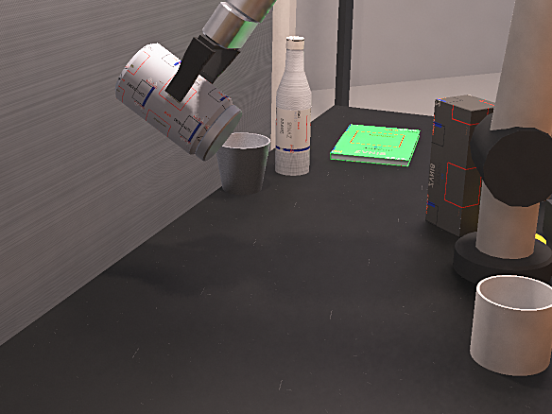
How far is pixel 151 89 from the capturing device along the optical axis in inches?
42.03

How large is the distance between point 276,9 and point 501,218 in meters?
1.617

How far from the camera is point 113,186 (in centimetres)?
145.4

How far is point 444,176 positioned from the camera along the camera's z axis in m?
1.280

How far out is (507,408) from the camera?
2.831 feet

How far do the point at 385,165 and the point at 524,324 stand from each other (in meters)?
0.718

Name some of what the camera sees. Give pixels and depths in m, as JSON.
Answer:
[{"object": "book", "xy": [376, 146], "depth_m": 1.662}, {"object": "jar", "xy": [171, 116], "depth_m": 1.070}, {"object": "mug", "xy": [513, 329], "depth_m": 0.903}]

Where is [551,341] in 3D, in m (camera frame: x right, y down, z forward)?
(0.291, 0.142, 0.928)

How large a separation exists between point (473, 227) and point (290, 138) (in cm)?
37.2

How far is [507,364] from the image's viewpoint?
36.16 inches

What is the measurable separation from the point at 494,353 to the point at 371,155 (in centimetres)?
72.8

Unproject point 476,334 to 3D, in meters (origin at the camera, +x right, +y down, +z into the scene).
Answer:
(0.214, 0.136, 0.939)

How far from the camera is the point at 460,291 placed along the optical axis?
3.635 feet

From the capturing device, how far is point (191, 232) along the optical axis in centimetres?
127.6

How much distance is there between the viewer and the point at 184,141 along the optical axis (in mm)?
1080
